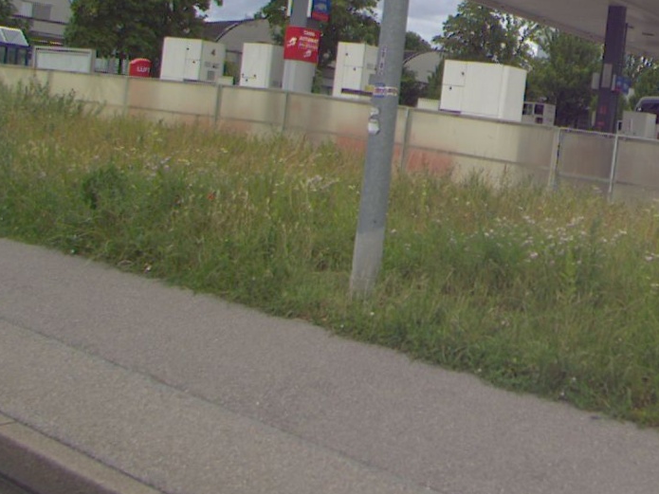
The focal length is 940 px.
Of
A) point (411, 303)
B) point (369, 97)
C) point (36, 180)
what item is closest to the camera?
point (411, 303)

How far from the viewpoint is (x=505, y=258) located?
21.4ft

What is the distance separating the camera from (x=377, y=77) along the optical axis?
1487cm

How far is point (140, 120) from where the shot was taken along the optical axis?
51.9ft

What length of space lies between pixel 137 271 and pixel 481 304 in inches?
104

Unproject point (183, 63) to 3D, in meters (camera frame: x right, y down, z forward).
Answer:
(-2.56, -3.24, 17.92)

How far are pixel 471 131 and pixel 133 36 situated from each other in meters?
50.1

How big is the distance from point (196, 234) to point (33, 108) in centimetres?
1073

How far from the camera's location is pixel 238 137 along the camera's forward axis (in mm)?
13645

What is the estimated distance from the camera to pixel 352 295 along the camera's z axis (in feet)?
20.4

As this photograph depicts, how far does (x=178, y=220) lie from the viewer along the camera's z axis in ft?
26.0

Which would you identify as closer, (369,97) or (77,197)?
(77,197)

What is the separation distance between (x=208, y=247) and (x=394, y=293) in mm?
1616

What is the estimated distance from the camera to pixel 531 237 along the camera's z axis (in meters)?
6.47

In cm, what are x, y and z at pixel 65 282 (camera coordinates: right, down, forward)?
(-174, 21, 708)

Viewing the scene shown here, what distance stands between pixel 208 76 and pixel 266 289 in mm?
11642

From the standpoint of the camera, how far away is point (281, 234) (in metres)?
7.29

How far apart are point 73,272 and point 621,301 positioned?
394 cm

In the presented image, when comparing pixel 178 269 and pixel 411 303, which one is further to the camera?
pixel 178 269

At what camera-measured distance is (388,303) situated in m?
6.51

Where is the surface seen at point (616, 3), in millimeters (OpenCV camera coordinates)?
(7175, -5950, 22561)

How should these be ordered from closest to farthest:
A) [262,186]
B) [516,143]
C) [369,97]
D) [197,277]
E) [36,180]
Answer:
1. [197,277]
2. [262,186]
3. [36,180]
4. [516,143]
5. [369,97]
